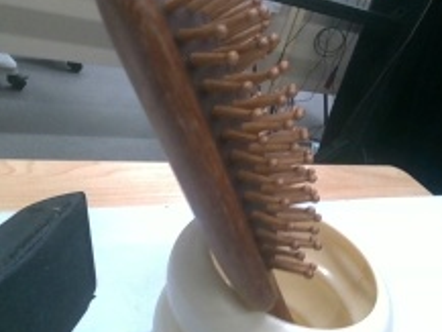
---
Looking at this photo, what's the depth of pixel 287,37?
around 1.551 m
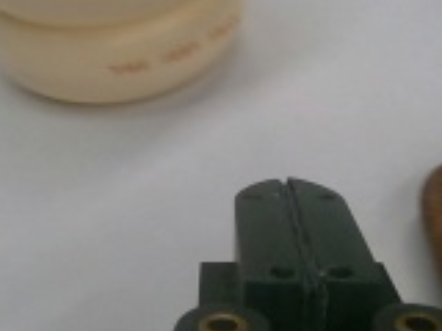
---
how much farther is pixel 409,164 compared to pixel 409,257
around 0.026 m
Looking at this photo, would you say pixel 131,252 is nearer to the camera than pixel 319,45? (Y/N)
Y
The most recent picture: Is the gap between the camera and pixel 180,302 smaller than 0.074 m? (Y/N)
N
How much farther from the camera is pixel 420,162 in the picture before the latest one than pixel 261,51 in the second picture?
1.242 m
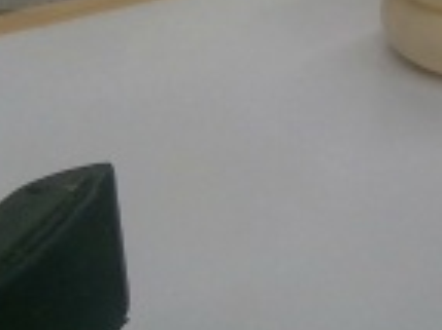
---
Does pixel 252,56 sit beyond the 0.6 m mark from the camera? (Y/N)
N
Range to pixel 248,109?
around 0.301 m
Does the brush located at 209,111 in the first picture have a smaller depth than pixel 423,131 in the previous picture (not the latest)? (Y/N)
Y
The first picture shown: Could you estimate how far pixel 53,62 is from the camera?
around 2.088 m
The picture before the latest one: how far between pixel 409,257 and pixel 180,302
around 0.066 m
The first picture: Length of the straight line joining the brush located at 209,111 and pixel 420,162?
around 1.541 m
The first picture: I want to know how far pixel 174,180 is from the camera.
around 0.424 m
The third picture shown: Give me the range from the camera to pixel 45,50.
around 0.384 m
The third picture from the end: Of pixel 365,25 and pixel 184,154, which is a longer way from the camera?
pixel 365,25
